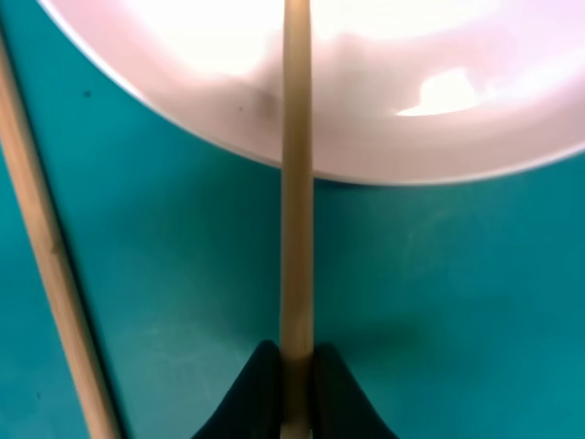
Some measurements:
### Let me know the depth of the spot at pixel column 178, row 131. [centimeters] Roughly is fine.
11cm

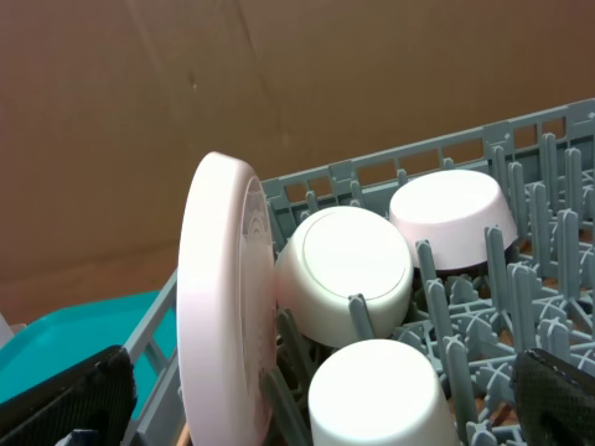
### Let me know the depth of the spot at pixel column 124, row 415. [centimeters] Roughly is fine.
9cm

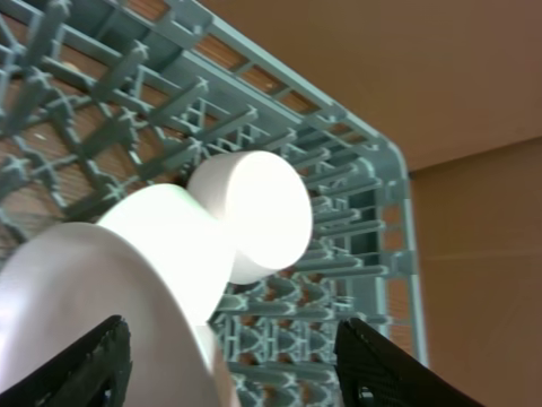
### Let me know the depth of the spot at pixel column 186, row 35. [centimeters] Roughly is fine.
29cm

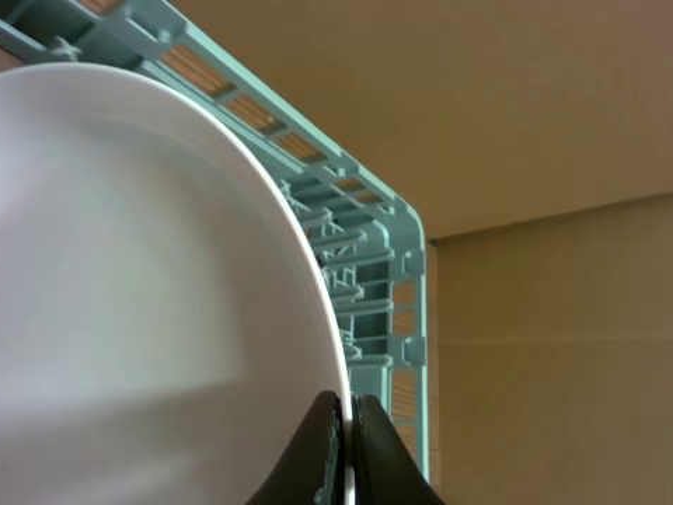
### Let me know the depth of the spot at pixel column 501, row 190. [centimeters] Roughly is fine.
59cm

